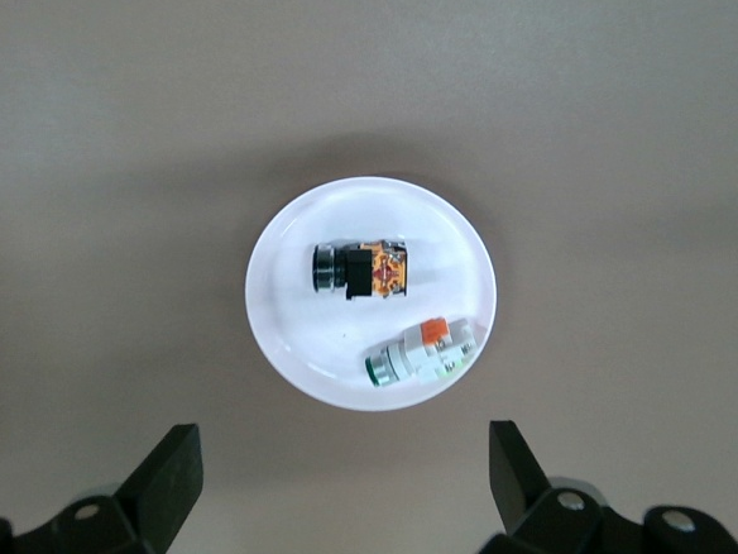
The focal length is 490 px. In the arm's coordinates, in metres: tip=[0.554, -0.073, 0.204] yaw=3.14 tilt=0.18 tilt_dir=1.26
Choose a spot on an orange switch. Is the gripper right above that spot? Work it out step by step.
Orange switch: pixel (360, 270)
Where the gripper would land: (372, 263)
Offset right in the picture ≈ -0.008 m
Offset up in the picture ≈ -0.004 m
Picture right, in the arm's axes = (cos(yaw), sin(yaw)) = (cos(3.14), sin(3.14)) = (-1.000, 0.002)
Picture up, in the arm's axes = (-sin(yaw), cos(yaw)) = (-0.002, -1.000)
Move = offset right · picture right + offset up · picture up = -0.008 · (-1.000, 0.002) + (-0.004) · (-0.002, -1.000) = (0.008, 0.004) m
Goal = tip + move = (0.554, -0.073) + (0.008, 0.004) = (0.562, -0.069) m
Length of the move = √(0.008² + 0.004²) = 0.009 m
Lined up (within 0.02 m)? 0.009 < 0.02, so yes
